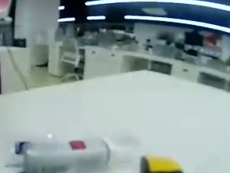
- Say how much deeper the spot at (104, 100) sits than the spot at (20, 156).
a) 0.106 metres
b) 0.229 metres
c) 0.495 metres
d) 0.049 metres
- b)
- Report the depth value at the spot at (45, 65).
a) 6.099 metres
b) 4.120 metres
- b)
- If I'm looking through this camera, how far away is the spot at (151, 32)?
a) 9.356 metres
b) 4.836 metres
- b)
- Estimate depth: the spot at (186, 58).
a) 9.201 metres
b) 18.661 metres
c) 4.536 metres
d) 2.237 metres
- c)
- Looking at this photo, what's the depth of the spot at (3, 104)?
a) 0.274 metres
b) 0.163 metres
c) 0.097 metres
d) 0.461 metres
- a)
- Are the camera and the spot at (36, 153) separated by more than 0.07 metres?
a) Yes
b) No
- a)
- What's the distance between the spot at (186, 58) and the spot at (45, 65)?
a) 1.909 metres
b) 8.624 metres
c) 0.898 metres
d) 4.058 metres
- d)
